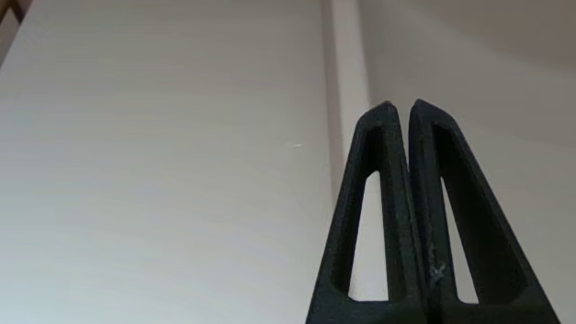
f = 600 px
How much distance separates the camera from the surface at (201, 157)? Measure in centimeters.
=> It's about 34.8 centimeters away.
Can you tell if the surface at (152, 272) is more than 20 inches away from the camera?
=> no
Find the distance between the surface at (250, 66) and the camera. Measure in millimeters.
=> The surface at (250, 66) sits about 399 millimeters away.
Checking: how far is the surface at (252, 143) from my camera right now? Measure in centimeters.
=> Somewhere near 35.3 centimeters.
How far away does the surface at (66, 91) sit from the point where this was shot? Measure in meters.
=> It's 0.390 meters away.
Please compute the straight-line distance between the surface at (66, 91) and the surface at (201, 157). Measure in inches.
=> Just about 4.3 inches.
